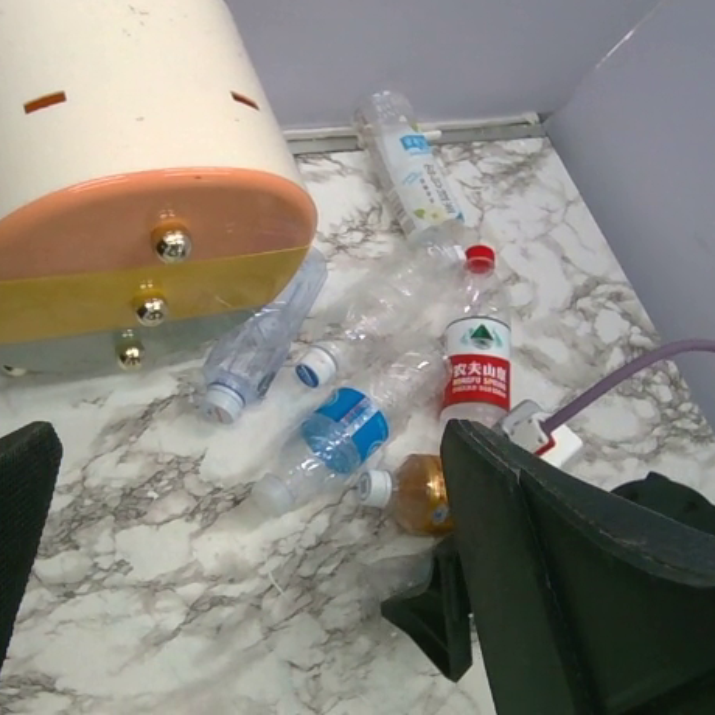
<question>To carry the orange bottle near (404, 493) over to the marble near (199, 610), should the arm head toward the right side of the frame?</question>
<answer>No</answer>
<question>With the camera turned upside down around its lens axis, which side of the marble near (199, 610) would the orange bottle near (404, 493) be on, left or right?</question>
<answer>Left</answer>
